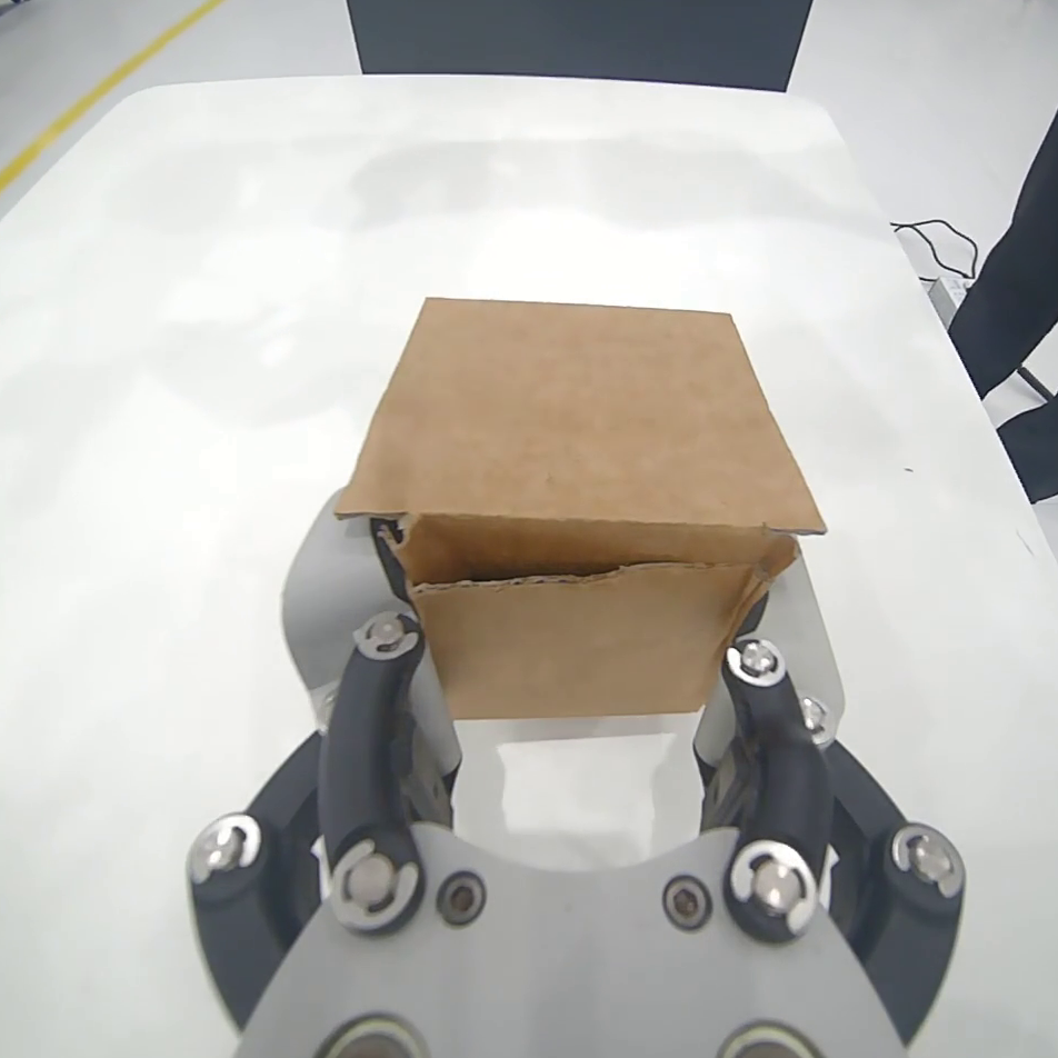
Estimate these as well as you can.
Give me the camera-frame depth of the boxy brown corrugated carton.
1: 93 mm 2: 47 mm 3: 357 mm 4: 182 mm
1
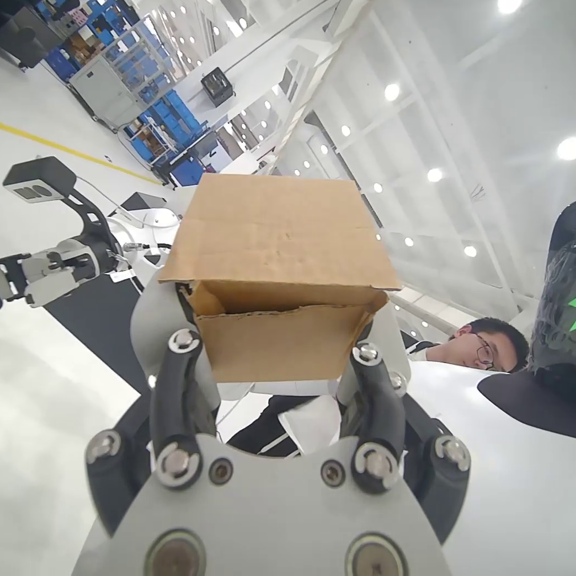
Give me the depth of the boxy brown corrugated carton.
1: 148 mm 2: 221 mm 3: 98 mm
3
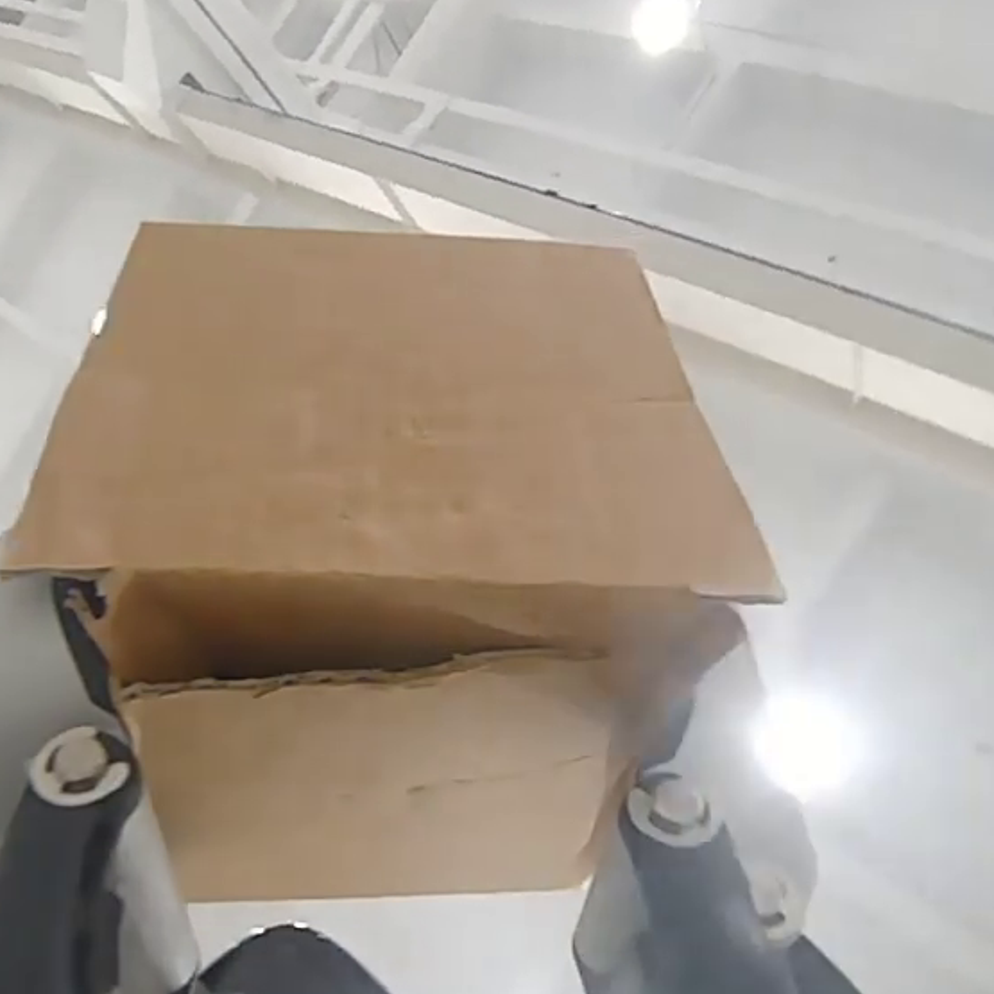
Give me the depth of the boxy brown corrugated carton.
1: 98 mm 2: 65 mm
1
